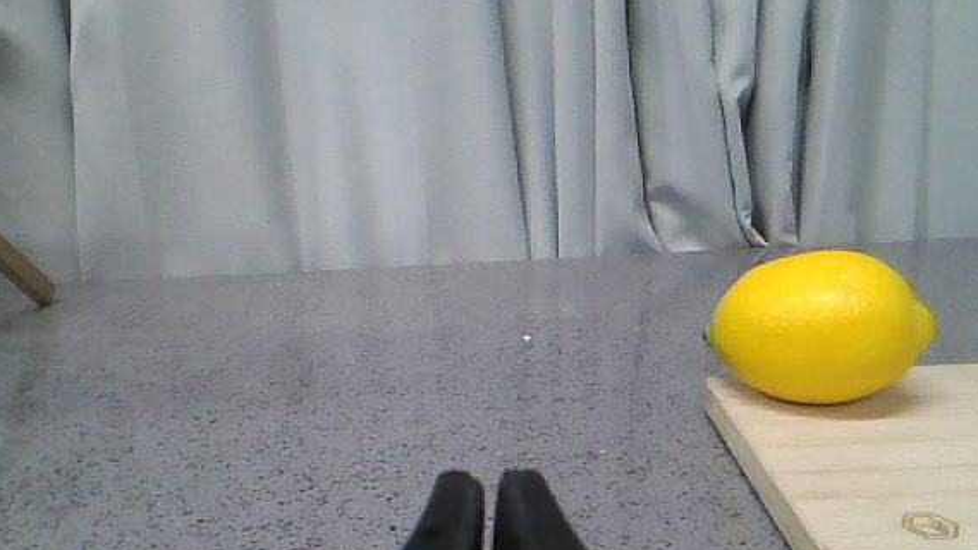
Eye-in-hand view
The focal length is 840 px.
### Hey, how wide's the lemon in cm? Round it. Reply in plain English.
Edge to edge, the lemon spans 7 cm.

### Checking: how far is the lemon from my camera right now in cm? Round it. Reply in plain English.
Looking through the camera, the lemon is about 35 cm away.

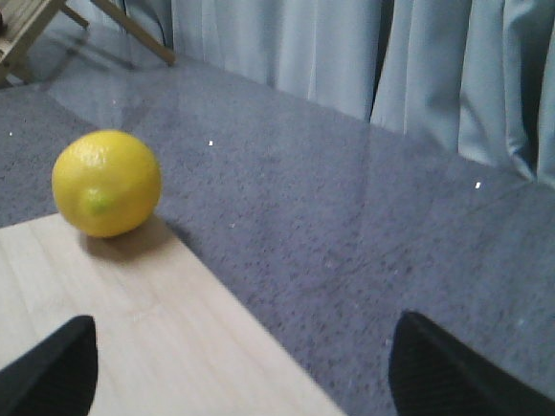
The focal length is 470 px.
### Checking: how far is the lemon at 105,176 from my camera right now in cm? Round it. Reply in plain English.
Looking through the camera, the lemon at 105,176 is about 27 cm away.

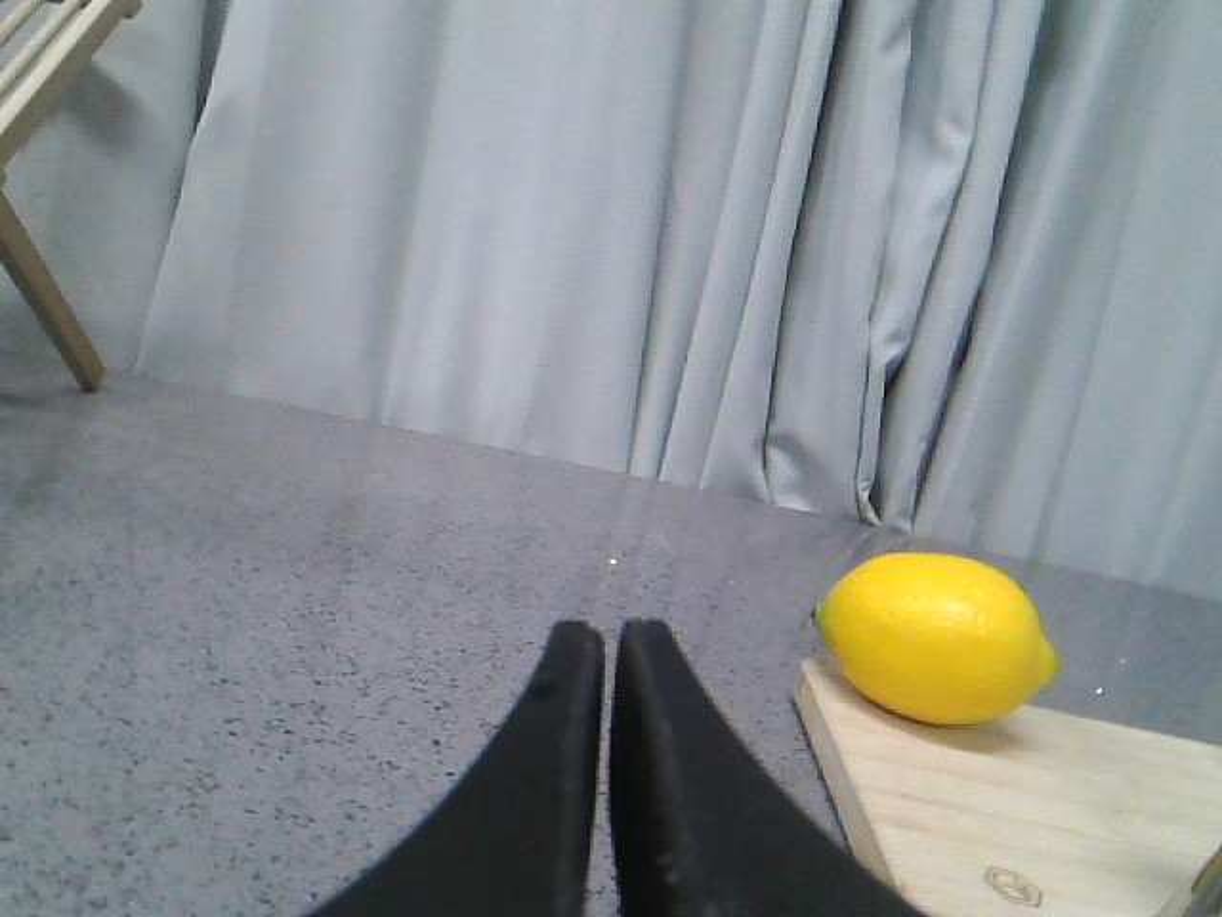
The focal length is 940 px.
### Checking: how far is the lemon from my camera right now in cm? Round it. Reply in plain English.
Looking through the camera, the lemon is about 36 cm away.

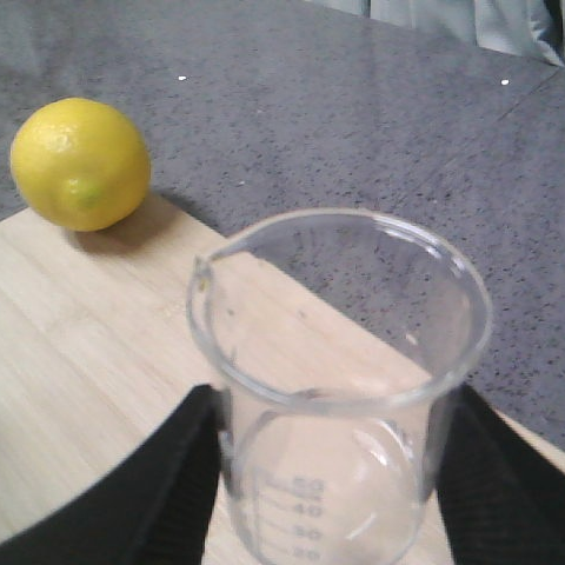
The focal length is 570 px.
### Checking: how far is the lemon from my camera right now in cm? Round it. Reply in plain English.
Looking through the camera, the lemon is about 27 cm away.

